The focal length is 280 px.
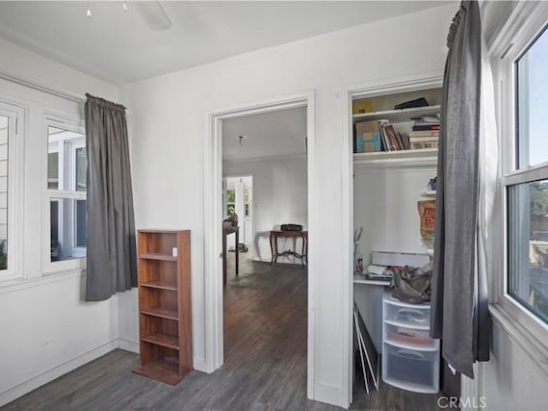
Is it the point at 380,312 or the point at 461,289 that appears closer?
the point at 461,289

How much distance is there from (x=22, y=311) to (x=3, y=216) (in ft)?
2.30

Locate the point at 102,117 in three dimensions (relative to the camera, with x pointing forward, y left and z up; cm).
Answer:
(234, 147, 75)

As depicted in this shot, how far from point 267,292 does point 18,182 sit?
3339 millimetres

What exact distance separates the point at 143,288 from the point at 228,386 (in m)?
1.05

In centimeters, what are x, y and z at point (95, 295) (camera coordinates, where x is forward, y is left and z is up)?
(225, 147, -74)

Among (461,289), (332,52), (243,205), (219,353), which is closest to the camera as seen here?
(461,289)

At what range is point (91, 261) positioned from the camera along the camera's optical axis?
2.22 m

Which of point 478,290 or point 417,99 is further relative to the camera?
point 417,99

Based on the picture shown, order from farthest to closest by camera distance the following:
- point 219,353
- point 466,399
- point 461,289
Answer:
point 219,353
point 466,399
point 461,289

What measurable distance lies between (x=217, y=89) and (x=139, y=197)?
1231mm

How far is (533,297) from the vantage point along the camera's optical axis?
3.71 ft

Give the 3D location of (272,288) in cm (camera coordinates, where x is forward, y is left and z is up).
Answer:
(456, 4, -135)

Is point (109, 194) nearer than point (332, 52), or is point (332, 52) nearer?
point (332, 52)

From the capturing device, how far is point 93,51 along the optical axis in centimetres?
207

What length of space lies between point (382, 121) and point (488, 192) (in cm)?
109

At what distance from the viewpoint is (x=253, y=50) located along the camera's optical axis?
2.11 meters

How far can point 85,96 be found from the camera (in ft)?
7.60

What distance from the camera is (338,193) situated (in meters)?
1.90

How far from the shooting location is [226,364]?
2.37 m

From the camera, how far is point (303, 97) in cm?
198

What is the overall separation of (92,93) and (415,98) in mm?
2783

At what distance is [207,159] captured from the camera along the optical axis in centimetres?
227
